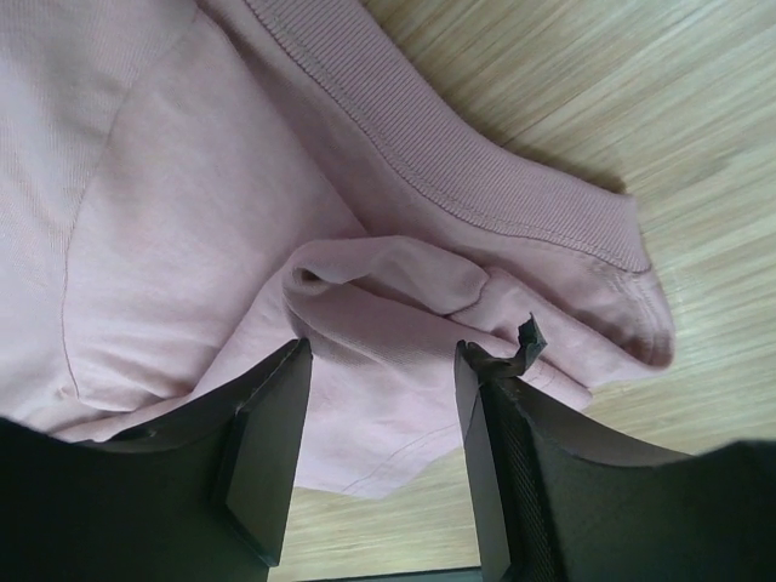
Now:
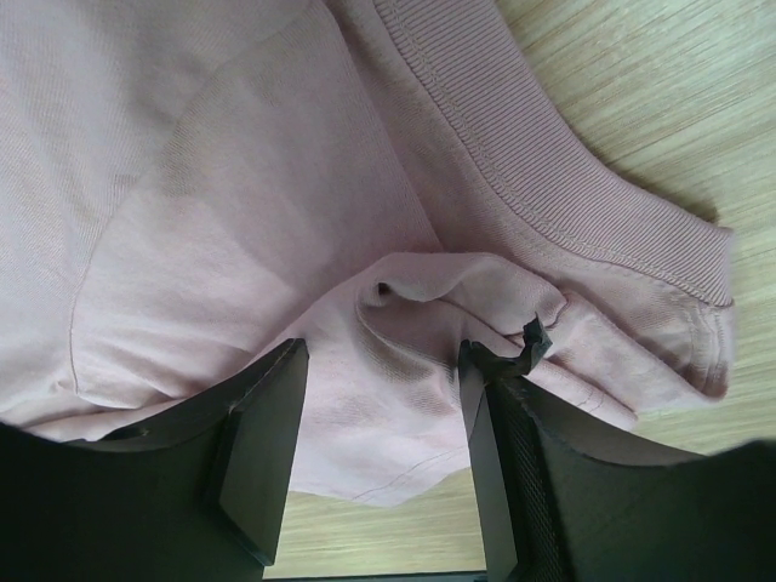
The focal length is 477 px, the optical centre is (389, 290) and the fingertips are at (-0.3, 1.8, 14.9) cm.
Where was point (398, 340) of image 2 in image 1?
[332, 323]
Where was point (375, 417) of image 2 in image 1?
[338, 404]
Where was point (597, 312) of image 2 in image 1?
[522, 286]
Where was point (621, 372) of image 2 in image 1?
[561, 346]
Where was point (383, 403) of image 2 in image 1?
[342, 388]
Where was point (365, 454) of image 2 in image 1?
[339, 443]
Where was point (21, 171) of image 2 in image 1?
out of view
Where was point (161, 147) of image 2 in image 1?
[97, 159]
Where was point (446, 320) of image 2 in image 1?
[380, 303]
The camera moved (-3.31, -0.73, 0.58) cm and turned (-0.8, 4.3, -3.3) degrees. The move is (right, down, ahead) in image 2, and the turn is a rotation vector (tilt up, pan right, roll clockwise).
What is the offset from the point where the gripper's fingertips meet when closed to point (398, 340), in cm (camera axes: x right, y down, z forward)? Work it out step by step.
Same point in image 1: (332, 323)
Lens distortion: small
Without the rotation = (332, 323) rotated by (0.8, -4.3, 3.3) degrees = (294, 312)
Disparity in x = 294 - 398 = -104 px
Pixels from centre = 294 - 389 = -95 px
Depth = (focal length × move right - pixels from centre × move ahead) / disparity = (477 × (-3.31) - (-95) × 0.58) / (-104) = (-1578.87 - (-55.1)) / (-104) = -1523.77 / (-104) = 14.7 cm
Right of the camera = (x - centre x) × depth / focal length = (398 - 389) × 14.7 / 477 = 0.3 cm
Down from the camera = (y - centre y) × depth / focal length = (340 - 290) × 14.7 / 477 = 1.5 cm
From the fingertips = (right, down, depth) - fingertips = (0.3, 1.5, 14.7) - (-0.3, 1.8, 14.9) = (0.6, -0.3, -0.2) cm
Between the fingers? yes
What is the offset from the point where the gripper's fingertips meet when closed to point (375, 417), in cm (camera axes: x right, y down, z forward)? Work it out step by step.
Same point in image 1: (338, 404)
Lens distortion: small
Without the rotation = (338, 404) rotated by (0.8, -4.3, 3.3) degrees = (295, 394)
Disparity in x = 295 - 375 = -80 px
Pixels from centre = 295 - 389 = -94 px
Depth = (focal length × move right - pixels from centre × move ahead) / disparity = (477 × (-3.31) - (-94) × 0.58) / (-80) = (-1578.87 - (-54.52)) / (-80) = -1524.35 / (-80) = 19.1 cm
Right of the camera = (x - centre x) × depth / focal length = (375 - 389) × 19.1 / 477 = -0.6 cm
Down from the camera = (y - centre y) × depth / focal length = (417 - 290) × 19.1 / 477 = 5.1 cm
From the fingertips = (right, down, depth) - fingertips = (-0.6, 5.1, 19.1) - (-0.3, 1.8, 14.9) = (-0.3, 3.3, 4.2) cm
Between the fingers? no
